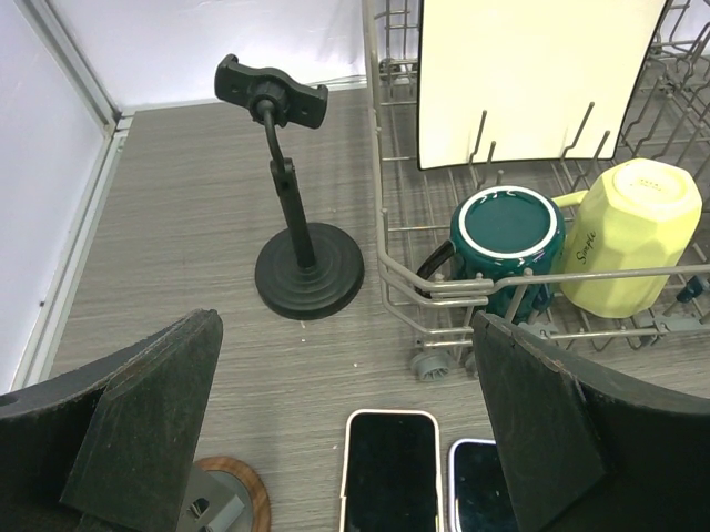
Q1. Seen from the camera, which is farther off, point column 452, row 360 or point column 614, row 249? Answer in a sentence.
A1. Seen from the camera, of point column 452, row 360 and point column 614, row 249 the further one is point column 452, row 360.

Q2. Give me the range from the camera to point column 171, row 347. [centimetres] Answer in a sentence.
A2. From the viewpoint of this photo, point column 171, row 347 is 10.9 centimeters away.

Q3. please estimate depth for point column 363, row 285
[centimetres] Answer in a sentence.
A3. From the viewpoint of this photo, point column 363, row 285 is 43.9 centimeters away.

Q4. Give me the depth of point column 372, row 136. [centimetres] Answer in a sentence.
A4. The camera sees point column 372, row 136 at a depth of 33.3 centimeters.

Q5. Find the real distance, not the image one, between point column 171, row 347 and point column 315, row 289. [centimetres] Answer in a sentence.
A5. The estimated distance from point column 315, row 289 to point column 171, row 347 is 31.2 centimeters.

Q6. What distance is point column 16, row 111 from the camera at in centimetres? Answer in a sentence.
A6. Point column 16, row 111 lies at roughly 48.9 centimeters from the camera.

